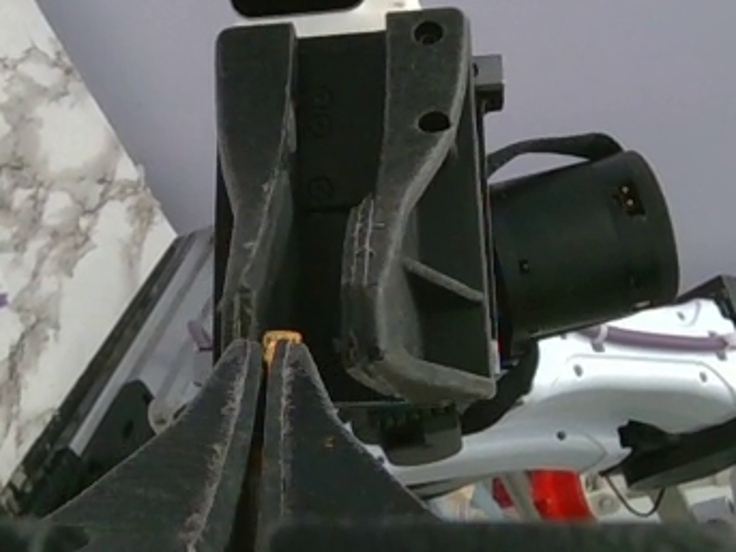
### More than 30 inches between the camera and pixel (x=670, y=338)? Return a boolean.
False

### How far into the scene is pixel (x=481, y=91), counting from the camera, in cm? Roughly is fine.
It's 26 centimeters away.

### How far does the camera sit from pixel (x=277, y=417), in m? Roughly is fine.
Around 0.11 meters.

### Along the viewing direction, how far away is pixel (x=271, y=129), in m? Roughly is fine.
Around 0.22 meters.

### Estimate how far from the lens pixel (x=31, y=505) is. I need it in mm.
Pixel (x=31, y=505) sits about 528 millimeters away.

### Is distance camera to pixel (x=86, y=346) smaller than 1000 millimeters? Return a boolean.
True

